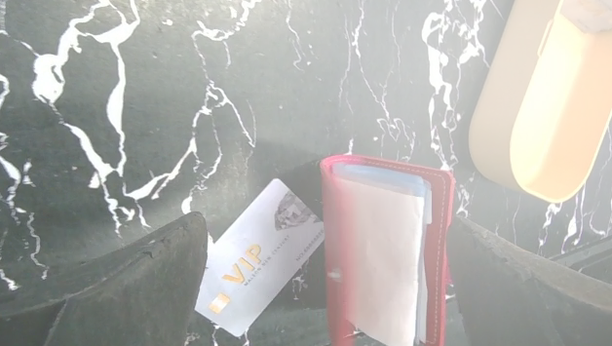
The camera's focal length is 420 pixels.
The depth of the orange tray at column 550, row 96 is 32.4 centimetres.
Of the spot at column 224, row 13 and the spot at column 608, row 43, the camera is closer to the spot at column 224, row 13.
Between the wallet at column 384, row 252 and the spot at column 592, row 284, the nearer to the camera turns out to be the spot at column 592, row 284.
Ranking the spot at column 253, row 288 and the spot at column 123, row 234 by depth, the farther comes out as the spot at column 253, row 288.
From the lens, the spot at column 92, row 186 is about 20.4 centimetres away.
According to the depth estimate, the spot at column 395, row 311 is 21.8 centimetres from the camera.
